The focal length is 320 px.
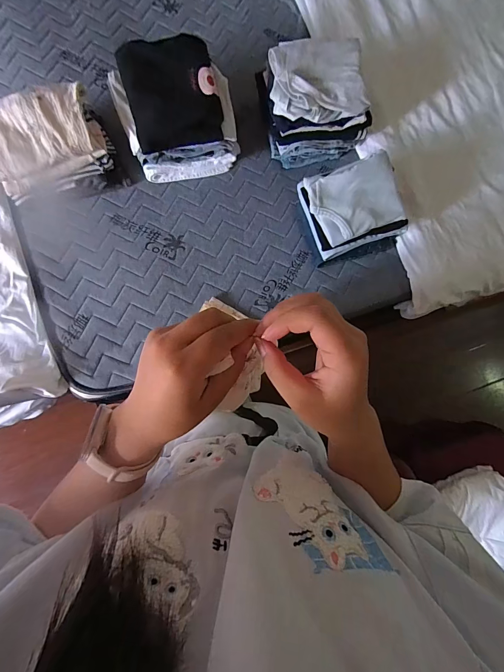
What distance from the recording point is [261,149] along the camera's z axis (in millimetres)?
936

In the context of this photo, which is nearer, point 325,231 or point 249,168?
point 325,231

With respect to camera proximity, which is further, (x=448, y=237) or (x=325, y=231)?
(x=448, y=237)

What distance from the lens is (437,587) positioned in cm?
21.2

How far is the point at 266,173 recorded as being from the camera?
0.929 meters

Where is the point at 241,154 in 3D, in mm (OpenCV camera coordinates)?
(-30, -528, 932)

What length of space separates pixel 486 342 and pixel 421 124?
1173 mm

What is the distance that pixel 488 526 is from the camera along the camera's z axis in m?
0.860

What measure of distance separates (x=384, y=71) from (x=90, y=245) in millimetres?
1042

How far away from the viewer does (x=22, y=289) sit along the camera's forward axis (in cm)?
82.8

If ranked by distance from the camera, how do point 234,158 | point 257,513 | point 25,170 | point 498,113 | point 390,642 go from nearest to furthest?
point 390,642 → point 257,513 → point 25,170 → point 234,158 → point 498,113

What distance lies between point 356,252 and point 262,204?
0.296m

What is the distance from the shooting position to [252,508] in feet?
0.700

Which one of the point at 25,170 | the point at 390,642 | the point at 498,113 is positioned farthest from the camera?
the point at 498,113

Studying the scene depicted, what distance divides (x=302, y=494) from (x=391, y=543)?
81 mm

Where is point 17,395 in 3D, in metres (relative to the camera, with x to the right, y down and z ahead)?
(-0.548, 0.138, 0.747)

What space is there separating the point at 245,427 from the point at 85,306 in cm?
59.2

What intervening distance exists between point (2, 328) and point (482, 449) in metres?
1.391

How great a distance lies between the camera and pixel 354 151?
96.2 centimetres

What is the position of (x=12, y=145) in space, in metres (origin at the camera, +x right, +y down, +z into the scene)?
(-0.525, -0.418, 0.699)

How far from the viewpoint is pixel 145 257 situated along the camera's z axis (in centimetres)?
83.8

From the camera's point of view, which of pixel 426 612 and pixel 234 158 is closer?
pixel 426 612

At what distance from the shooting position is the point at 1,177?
0.725 metres
